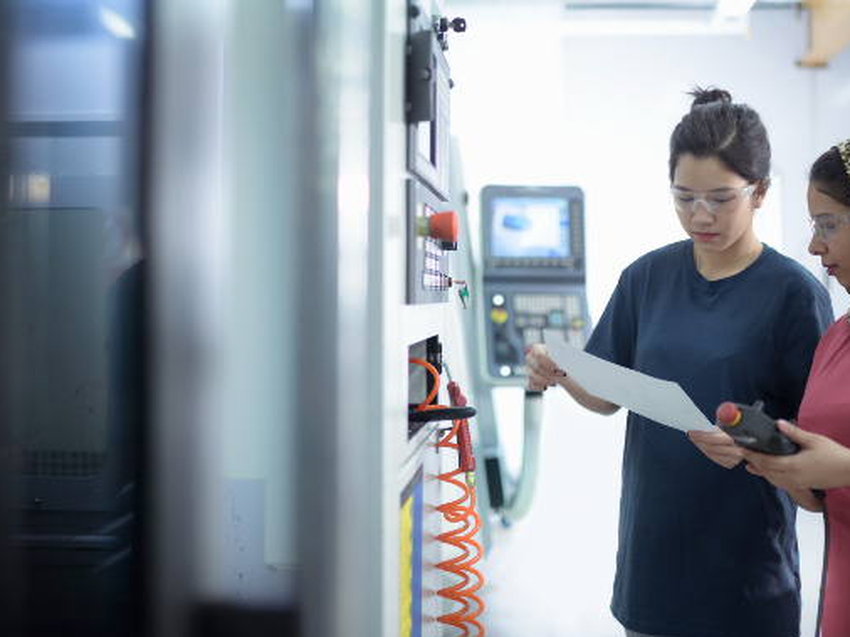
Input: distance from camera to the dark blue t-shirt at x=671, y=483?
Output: 1.38 m
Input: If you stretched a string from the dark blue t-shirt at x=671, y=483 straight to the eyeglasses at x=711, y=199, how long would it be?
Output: 0.50 m
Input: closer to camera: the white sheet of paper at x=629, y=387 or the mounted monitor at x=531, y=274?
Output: The white sheet of paper
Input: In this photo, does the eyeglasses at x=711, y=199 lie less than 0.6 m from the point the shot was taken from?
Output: No
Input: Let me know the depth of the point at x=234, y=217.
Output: 0.99 m
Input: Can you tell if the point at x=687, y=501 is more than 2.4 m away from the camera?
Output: No
